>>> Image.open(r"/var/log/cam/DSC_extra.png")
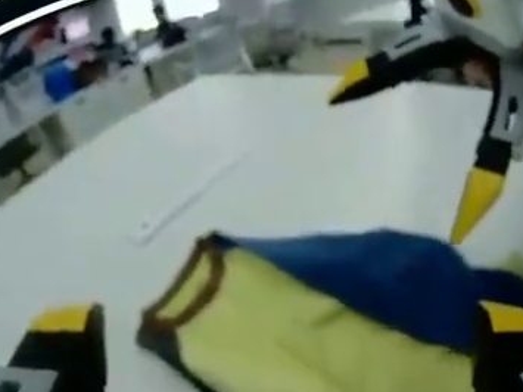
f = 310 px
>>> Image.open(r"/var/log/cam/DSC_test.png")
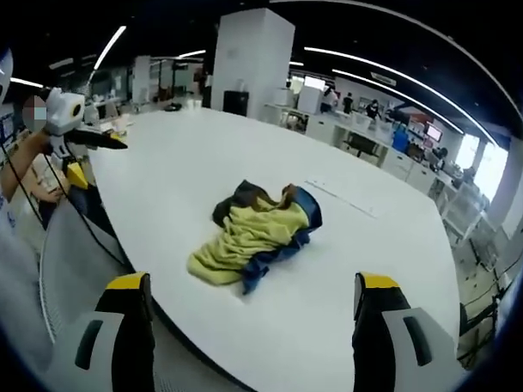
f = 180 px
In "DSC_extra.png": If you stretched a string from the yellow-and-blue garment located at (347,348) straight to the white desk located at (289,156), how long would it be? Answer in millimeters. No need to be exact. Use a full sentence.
A string stretched from the yellow-and-blue garment located at (347,348) to the white desk located at (289,156) would measure 370 mm.
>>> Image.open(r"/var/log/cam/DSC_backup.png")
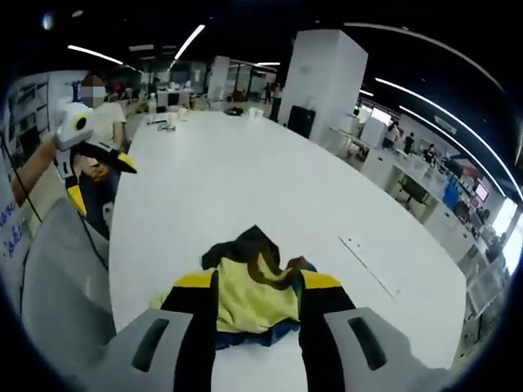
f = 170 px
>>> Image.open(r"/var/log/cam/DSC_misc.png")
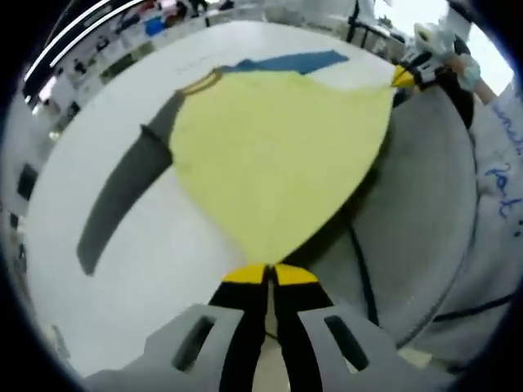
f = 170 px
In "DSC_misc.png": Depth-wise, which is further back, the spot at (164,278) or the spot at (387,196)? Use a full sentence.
In terms of distance to the camera, between the spot at (164,278) and the spot at (387,196) the larger belongs to the spot at (387,196).
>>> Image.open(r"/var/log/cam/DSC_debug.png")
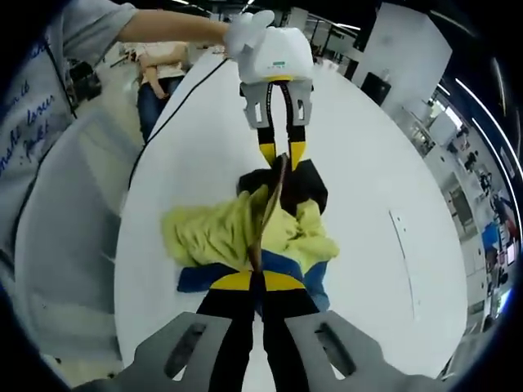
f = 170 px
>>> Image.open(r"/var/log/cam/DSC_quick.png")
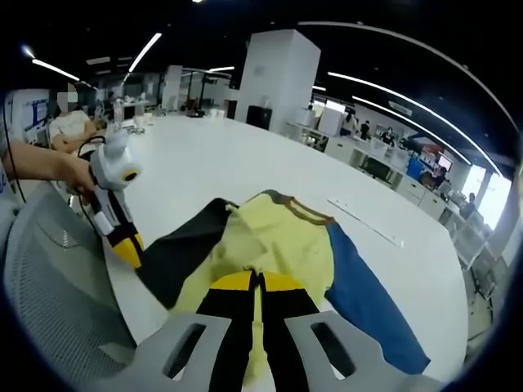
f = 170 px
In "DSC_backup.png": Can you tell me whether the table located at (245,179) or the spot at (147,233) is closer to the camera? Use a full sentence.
When the table located at (245,179) and the spot at (147,233) are compared by distance to the camera, the closer is the spot at (147,233).
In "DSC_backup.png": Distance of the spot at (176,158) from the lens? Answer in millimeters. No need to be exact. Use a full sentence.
The spot at (176,158) has a depth from the camera of 649 mm.
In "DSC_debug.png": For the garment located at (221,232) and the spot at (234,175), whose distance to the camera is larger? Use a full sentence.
Of the garment located at (221,232) and the spot at (234,175), the one sitting further away is the spot at (234,175).
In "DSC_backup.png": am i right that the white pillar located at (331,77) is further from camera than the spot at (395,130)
No
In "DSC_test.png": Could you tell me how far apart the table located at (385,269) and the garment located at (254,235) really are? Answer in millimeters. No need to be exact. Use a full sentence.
Measured in 3D, the distance from the table located at (385,269) to the garment located at (254,235) is 342 mm.
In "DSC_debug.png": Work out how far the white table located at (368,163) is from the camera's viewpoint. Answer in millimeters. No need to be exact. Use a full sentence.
From the lens, the white table located at (368,163) is about 422 mm away.
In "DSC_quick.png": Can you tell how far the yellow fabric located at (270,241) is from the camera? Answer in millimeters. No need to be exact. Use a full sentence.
Relative to the camera, the yellow fabric located at (270,241) sits at a depth of 317 mm.
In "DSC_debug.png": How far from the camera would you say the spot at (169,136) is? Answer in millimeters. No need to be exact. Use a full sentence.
The camera is separated from the spot at (169,136) by 351 mm.
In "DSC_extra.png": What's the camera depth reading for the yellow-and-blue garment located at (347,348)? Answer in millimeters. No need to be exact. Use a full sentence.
Seen from the camera, the yellow-and-blue garment located at (347,348) lies at a depth of 260 mm.
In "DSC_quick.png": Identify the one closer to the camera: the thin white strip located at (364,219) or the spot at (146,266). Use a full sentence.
The thin white strip located at (364,219) and the spot at (146,266) differ in depth, and the closer of them is the spot at (146,266).
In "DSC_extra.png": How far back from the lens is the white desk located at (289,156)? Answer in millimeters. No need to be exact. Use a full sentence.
From the lens, the white desk located at (289,156) is about 561 mm away.
